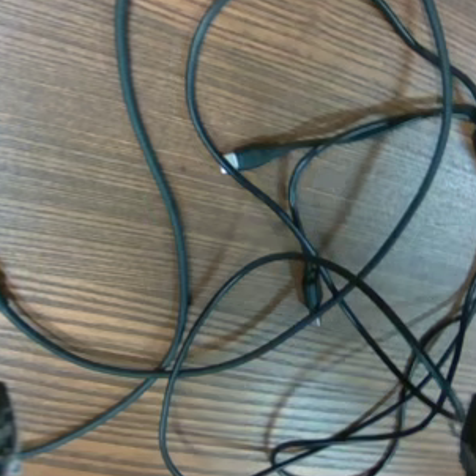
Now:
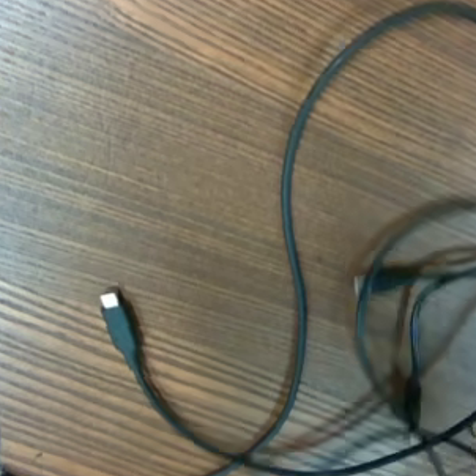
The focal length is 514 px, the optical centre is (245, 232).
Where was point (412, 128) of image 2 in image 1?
[261, 13]
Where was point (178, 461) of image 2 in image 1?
[73, 402]
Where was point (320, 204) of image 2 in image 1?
[174, 108]
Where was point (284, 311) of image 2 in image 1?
[156, 230]
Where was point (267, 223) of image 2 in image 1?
[118, 135]
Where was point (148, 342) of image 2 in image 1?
[13, 283]
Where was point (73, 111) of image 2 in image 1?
out of view
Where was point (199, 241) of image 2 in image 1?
[44, 165]
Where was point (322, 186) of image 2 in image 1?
[172, 88]
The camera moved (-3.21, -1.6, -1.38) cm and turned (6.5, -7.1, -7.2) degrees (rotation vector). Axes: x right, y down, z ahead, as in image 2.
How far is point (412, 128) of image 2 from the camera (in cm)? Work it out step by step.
Same point in image 1: (261, 13)
Lens distortion: small
Without the rotation = (261, 13) rotated by (-6.5, 7.1, 7.2) degrees = (346, 84)
Parallax in x = 346 − 412 = -66 px
Pixels from centre = 346 − 245 = 101 px
Depth = (focal length × move right − pixels from centre × move ahead) ÷ parallax = (514 × (-3.21) − 101 × (-1.38)) ÷ (-66) = (-1649.94 − (-139.38)) ÷ (-66) = -1510.56 ÷ (-66) = 22.9 cm
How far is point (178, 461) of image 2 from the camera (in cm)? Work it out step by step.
Same point in image 1: (73, 402)
Lens distortion: small
Without the rotation = (73, 402) rotated by (-6.5, 7.1, 7.2) degrees = (112, 442)
Parallax in x = 112 − 178 = -66 px
Pixels from centre = 112 − 245 = -133 px
Depth = (focal length × move right − pixels from centre × move ahead) ÷ parallax = (514 × (-3.21) − (-133) × (-1.38)) ÷ (-66) = (-1649.94 − 183.54) ÷ (-66) = -1833.48 ÷ (-66) = 27.8 cm
